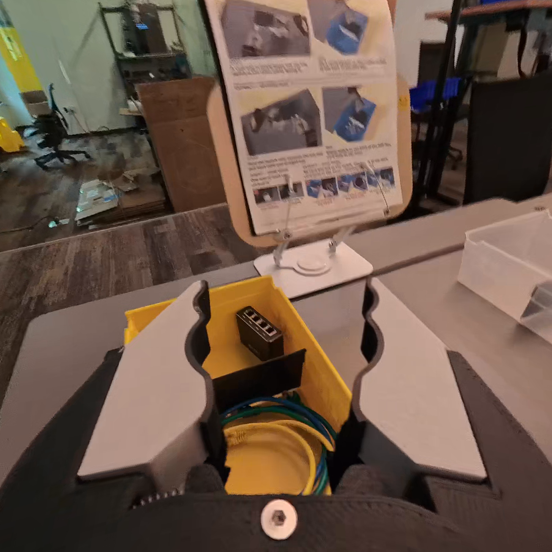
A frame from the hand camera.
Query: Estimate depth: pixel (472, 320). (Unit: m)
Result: Pixel (472, 320) sits about 0.501 m away.
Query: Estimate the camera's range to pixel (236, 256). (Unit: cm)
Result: 216.3 cm, roughly.
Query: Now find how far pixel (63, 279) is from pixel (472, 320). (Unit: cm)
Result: That's roughly 237.0 cm.
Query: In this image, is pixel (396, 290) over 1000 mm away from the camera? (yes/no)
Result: no
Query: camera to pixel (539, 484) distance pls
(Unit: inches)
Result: 2.1 in.
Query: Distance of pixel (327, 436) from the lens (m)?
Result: That's 0.316 m.
